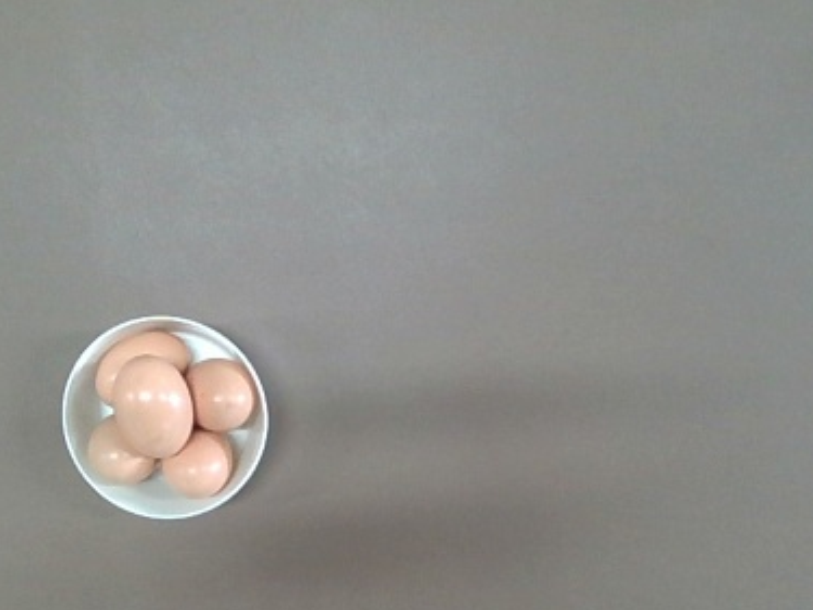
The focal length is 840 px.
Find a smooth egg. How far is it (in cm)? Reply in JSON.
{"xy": [155, 413], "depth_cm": 46.6}
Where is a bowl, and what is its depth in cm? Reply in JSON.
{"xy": [148, 500], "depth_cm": 50.0}
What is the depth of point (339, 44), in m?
0.49
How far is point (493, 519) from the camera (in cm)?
54.3
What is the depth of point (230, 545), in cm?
54.7
